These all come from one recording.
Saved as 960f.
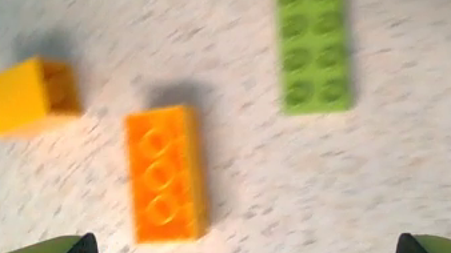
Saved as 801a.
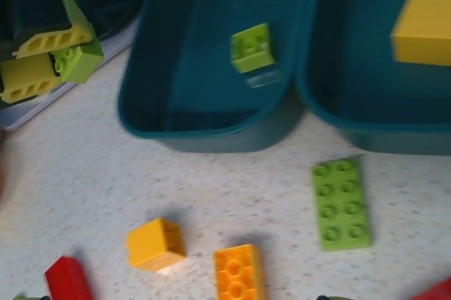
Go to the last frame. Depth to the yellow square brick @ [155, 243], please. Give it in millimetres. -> It's 303 mm away.
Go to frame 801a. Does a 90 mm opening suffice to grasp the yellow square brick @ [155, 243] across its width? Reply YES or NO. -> YES
